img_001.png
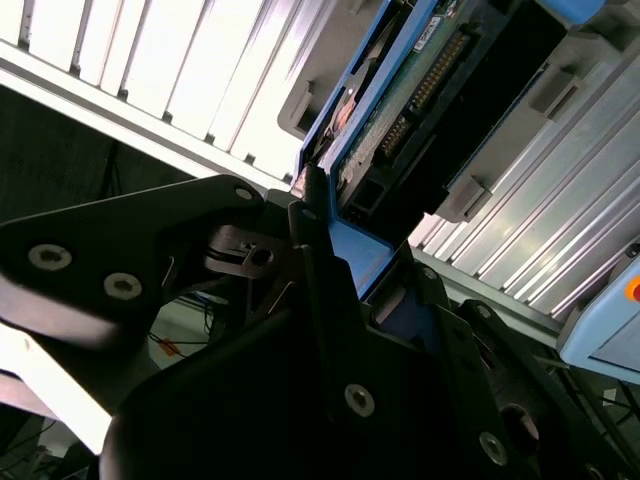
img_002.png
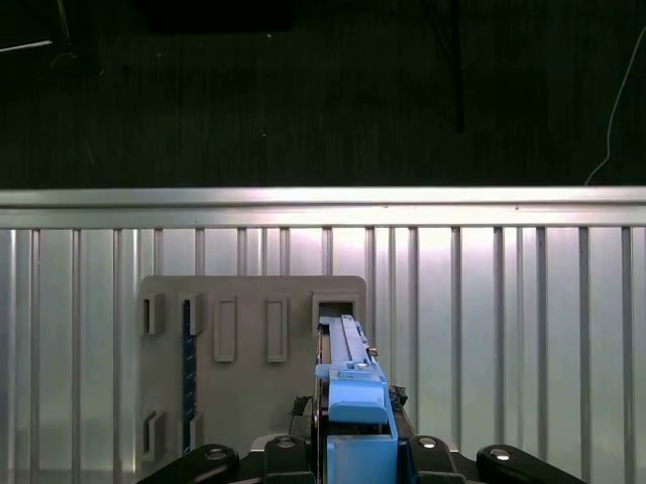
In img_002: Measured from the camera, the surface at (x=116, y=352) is 0.37 m away.
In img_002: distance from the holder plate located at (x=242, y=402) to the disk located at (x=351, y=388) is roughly 0.26 m
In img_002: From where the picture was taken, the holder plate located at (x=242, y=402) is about 0.36 m away.
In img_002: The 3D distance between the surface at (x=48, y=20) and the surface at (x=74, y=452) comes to 1.24 m.
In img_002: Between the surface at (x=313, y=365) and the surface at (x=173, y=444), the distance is 0.15 m.
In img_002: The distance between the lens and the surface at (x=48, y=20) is 1.12 m.
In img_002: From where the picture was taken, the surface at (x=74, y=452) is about 0.37 m away.
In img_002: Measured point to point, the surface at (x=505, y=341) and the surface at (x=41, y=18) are 1.36 m apart.
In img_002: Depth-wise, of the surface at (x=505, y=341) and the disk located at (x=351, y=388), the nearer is the disk located at (x=351, y=388).
